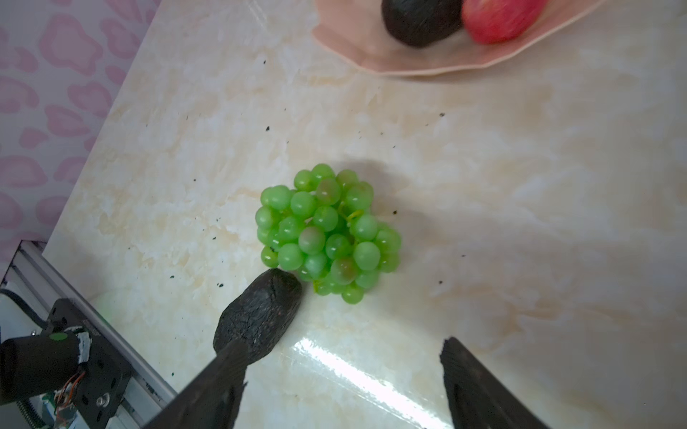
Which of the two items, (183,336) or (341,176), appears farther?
(183,336)

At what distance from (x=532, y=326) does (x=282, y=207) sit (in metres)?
0.189

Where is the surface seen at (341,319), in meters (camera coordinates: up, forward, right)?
(-0.085, 0.209, 0.000)

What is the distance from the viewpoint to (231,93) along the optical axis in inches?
13.05

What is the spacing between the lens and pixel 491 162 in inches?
7.60

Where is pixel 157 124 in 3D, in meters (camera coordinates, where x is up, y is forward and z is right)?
(0.134, 0.381, -0.290)

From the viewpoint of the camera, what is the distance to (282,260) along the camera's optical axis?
0.550ft

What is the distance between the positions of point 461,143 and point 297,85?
19.8 cm

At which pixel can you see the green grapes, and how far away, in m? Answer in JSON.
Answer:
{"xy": [326, 230], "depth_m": 0.173}

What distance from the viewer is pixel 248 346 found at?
189mm

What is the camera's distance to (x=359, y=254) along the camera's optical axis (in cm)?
15.9

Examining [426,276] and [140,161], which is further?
[140,161]

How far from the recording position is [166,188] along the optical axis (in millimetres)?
337

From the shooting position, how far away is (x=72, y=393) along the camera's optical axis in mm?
282

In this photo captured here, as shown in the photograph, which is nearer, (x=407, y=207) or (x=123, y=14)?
(x=407, y=207)

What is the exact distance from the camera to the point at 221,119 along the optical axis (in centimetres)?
32.6

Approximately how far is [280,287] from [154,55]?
498 millimetres

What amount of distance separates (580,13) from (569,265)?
14.0 centimetres
